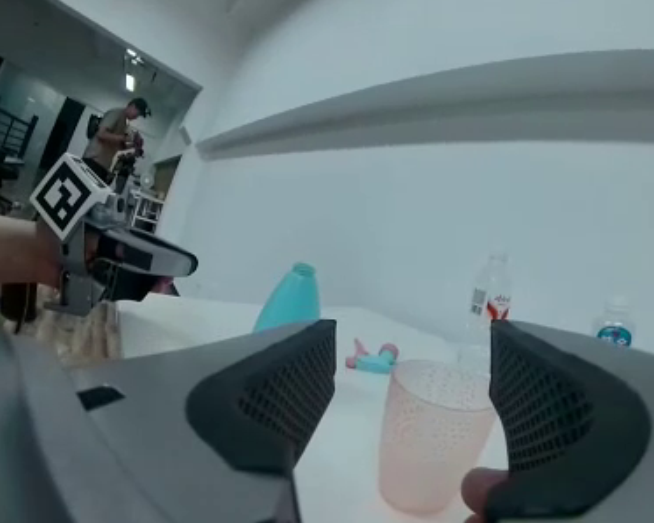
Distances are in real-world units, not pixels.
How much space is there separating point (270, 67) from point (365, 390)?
1.962 m

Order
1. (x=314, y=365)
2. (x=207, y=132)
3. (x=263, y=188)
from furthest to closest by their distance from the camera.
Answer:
1. (x=207, y=132)
2. (x=263, y=188)
3. (x=314, y=365)

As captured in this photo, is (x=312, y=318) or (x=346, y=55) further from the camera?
(x=346, y=55)

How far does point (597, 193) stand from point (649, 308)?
0.279 metres

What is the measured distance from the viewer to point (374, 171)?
898mm

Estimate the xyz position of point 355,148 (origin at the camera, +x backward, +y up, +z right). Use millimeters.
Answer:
(-993, 446, 96)

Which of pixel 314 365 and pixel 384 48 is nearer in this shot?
pixel 314 365

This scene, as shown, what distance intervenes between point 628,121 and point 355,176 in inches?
35.26

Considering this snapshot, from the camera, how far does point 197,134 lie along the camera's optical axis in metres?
2.608

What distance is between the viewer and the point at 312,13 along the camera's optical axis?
4.459ft

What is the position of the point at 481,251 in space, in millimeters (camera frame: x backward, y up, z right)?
(-583, 9, 375)

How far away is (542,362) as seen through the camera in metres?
0.057

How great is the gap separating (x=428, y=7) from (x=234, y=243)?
5.193ft

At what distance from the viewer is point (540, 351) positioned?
0.060 m

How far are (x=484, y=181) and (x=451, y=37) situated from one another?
47.2 centimetres

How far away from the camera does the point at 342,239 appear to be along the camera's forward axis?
971 millimetres

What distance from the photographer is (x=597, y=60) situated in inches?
10.24

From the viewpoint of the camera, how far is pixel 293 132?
1394 millimetres

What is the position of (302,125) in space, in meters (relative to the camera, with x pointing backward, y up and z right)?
(-1.295, 0.691, -0.159)

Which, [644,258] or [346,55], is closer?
[644,258]

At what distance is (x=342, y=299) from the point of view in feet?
3.055

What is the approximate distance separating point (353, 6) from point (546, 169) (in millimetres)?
1334

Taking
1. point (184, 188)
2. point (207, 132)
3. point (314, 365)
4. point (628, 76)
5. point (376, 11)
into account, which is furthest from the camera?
point (184, 188)
